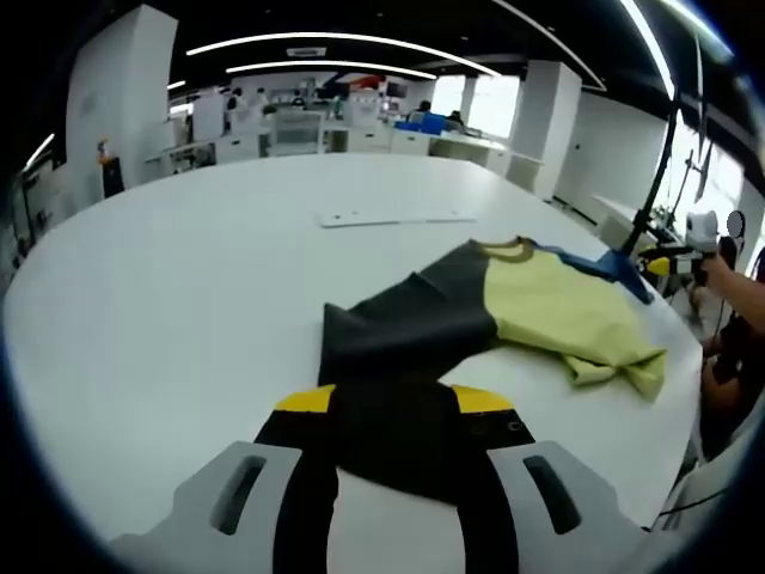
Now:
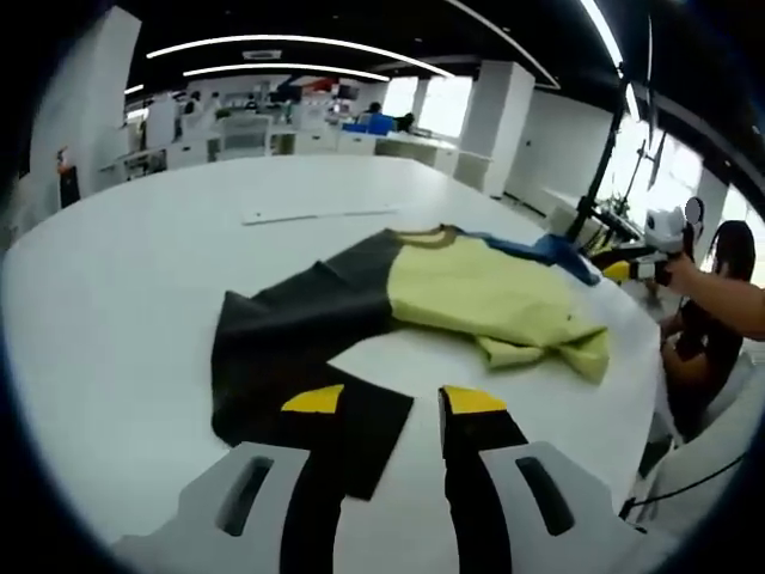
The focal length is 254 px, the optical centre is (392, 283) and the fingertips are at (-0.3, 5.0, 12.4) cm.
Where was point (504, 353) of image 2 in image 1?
[586, 371]
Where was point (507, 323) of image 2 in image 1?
[590, 343]
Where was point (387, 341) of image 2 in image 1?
[488, 358]
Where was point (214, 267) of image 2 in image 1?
[298, 273]
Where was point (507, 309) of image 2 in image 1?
[589, 329]
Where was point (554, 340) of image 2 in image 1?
[624, 360]
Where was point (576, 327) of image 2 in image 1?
[643, 349]
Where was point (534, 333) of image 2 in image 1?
[610, 353]
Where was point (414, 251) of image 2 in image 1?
[499, 265]
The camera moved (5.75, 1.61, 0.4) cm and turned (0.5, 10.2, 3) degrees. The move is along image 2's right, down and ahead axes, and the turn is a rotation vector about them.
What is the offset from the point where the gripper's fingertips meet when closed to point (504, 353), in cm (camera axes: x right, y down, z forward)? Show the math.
Match in image 1: (586, 371)
Lens distortion: too large to triangulate
Depth by eye ~ 20.8 cm
Right of the camera ~ 10.1 cm
Down from the camera ~ 6.3 cm
Offset = (right, down, depth) - fingertips = (10.1, 6.3, 20.8) - (-0.3, 5.0, 12.4) = (10.4, 1.3, 8.4) cm
Would the fingertips close on that exact spot? no
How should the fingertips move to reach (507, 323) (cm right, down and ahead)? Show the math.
Match in image 1: (590, 343)
Lens distortion: too large to triangulate
Depth by eye ~ 23.4 cm
Right of the camera ~ 11.5 cm
Down from the camera ~ 4.0 cm
Offset = (right, down, depth) - fingertips = (11.5, 4.0, 23.4) - (-0.3, 5.0, 12.4) = (11.8, -1.0, 11.0) cm
Would the fingertips close on that exact spot? no
